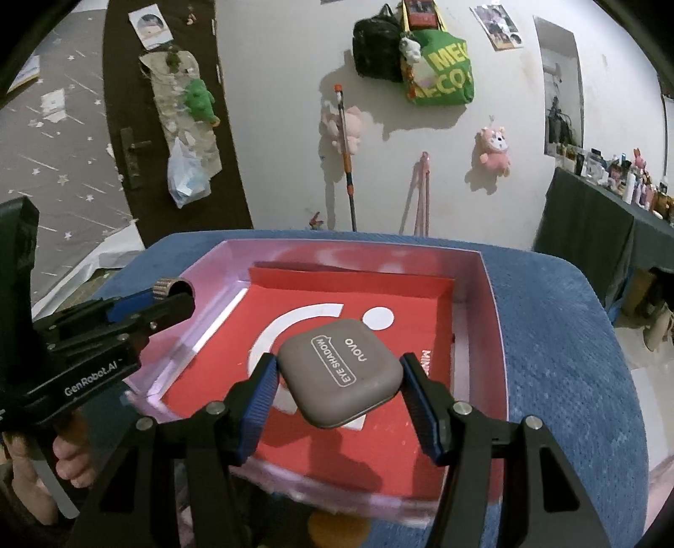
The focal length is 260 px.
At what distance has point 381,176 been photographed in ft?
4.083

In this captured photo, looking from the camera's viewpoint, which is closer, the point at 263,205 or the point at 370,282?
the point at 370,282

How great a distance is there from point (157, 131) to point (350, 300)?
43.77 inches

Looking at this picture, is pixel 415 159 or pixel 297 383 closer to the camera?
pixel 297 383

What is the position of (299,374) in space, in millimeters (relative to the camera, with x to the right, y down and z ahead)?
(-16, 34, 103)

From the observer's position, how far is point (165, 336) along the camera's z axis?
0.243 metres

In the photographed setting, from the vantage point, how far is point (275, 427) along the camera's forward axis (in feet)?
0.598

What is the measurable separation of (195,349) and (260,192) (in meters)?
1.408

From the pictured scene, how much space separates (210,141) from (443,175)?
1.198 metres

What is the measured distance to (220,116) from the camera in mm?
1085

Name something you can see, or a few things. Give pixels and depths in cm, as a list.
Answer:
- flat grey eye shadow case (341,375): 10.2 cm
- cylinder (167,288): 15.9 cm
- box (489,304): 17.7 cm

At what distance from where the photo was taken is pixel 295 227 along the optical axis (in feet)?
5.137

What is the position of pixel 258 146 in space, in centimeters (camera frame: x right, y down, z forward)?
(-45.5, -84.1, 125.8)

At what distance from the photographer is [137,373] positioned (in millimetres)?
202

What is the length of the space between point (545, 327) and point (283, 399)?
0.932 ft

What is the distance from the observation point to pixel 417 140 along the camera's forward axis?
3.522ft

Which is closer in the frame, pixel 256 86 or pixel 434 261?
pixel 434 261

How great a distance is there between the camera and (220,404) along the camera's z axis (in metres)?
0.073
